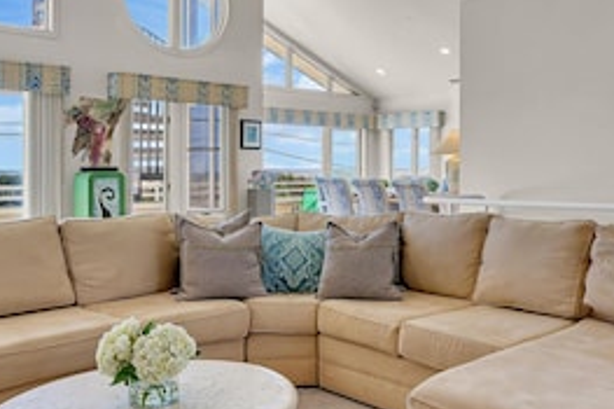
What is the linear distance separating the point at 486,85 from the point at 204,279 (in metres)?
3.14

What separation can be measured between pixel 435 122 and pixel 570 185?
19.9 feet

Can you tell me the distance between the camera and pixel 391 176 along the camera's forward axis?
12394 millimetres

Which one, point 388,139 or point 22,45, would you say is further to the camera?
point 388,139

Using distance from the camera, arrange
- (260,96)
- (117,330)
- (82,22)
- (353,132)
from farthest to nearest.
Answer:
1. (353,132)
2. (260,96)
3. (82,22)
4. (117,330)

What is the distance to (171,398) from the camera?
2.26m

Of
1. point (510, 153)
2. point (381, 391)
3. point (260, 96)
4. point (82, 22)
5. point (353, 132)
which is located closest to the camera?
point (381, 391)

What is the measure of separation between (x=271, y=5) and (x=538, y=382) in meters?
9.06

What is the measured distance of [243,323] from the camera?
3.50 m

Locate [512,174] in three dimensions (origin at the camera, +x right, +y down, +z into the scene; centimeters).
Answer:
(172, -25, 544)

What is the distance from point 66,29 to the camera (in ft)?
21.7

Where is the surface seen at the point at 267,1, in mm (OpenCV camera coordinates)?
(-531, -3042, 10171)

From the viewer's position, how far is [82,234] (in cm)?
379

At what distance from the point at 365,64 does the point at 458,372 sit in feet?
29.5

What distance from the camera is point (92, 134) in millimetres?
6829

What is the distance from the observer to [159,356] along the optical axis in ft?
7.07

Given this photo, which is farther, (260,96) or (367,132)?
(367,132)

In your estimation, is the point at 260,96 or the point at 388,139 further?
the point at 388,139

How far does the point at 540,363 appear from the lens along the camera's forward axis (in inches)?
89.2

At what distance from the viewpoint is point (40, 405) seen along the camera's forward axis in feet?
7.57

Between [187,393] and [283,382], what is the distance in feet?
1.03

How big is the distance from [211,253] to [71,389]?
1335 mm

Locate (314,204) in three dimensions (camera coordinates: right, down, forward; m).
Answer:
(0.18, -0.02, 10.76)
